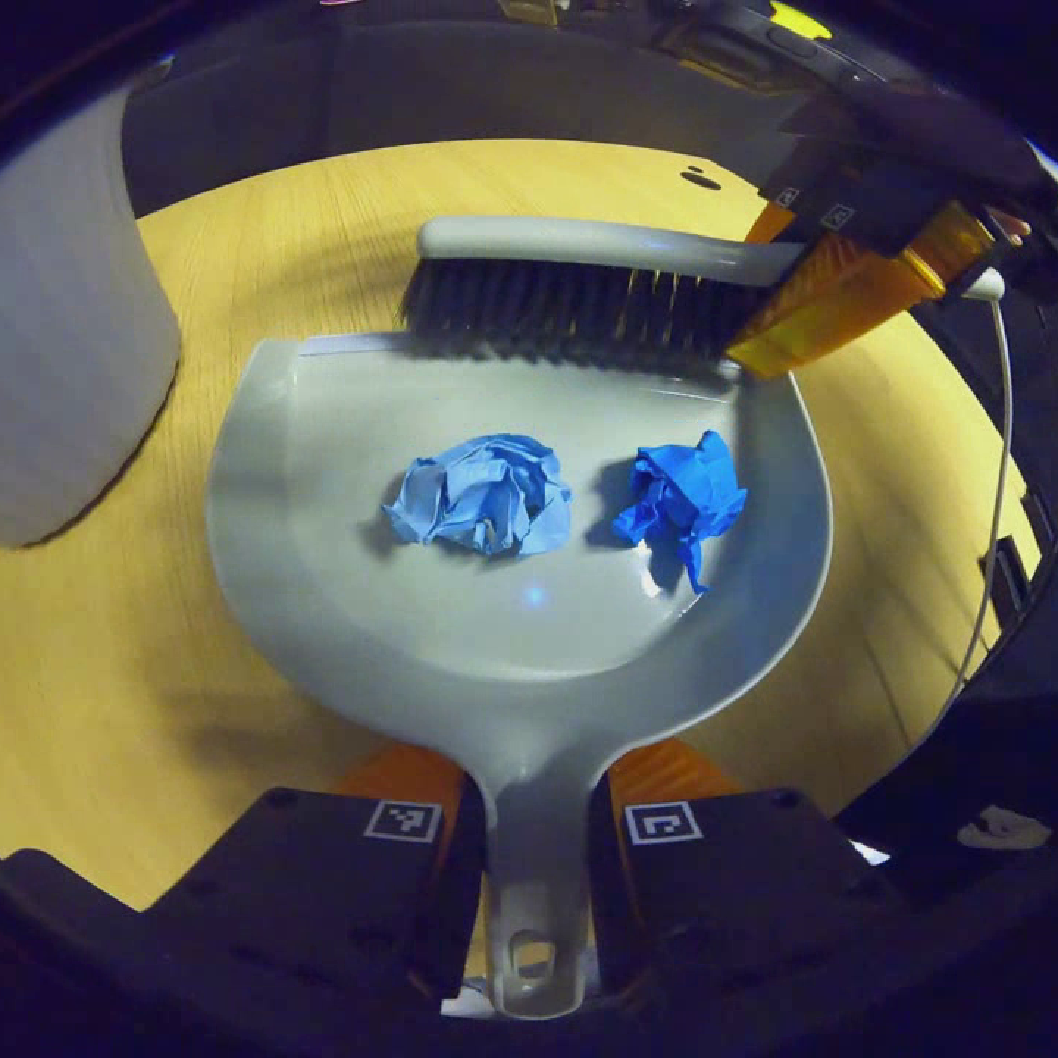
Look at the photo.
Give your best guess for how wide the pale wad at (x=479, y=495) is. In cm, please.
about 6.0 cm
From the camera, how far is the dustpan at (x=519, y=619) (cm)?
about 15.0 cm
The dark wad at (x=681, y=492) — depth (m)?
about 0.149 m
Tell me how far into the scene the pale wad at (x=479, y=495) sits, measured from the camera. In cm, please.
about 15.0 cm
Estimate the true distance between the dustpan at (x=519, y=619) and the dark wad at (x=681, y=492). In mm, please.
about 71 mm
